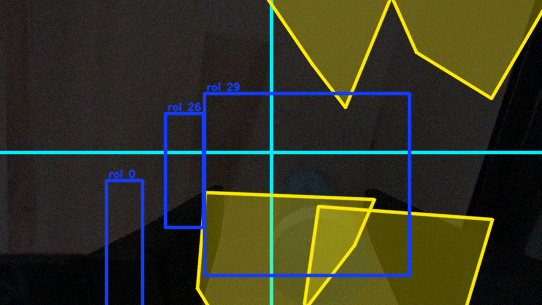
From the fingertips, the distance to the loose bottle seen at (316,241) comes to 3.2 cm.
